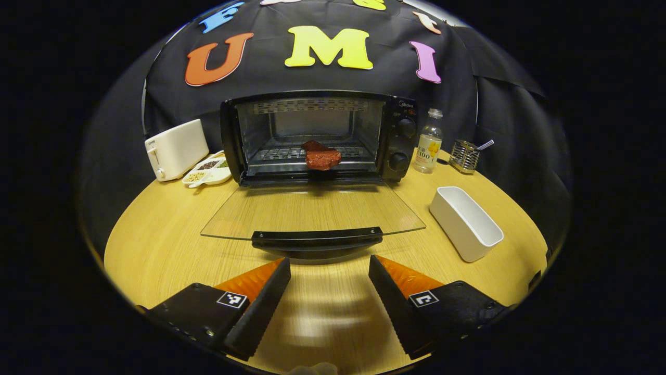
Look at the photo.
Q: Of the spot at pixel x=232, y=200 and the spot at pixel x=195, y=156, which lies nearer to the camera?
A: spot at pixel x=232, y=200
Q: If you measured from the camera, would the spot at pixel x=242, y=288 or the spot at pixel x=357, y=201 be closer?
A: spot at pixel x=242, y=288
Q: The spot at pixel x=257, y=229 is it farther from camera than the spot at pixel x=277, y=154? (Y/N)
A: N.
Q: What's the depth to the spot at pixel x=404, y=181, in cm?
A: 32.5
